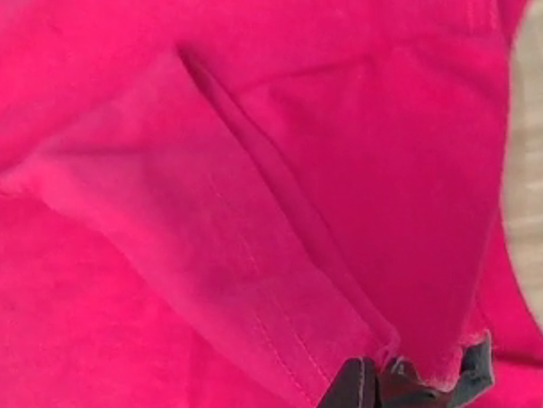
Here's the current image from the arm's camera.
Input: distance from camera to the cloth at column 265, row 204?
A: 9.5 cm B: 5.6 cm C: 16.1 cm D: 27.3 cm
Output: D
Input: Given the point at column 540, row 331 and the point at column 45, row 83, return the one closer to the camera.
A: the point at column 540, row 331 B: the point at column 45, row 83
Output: A
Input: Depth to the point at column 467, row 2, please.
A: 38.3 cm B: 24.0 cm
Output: B
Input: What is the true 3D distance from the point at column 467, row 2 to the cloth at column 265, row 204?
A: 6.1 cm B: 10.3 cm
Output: B
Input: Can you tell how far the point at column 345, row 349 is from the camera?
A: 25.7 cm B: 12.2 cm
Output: A
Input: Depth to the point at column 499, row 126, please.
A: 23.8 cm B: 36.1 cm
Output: A
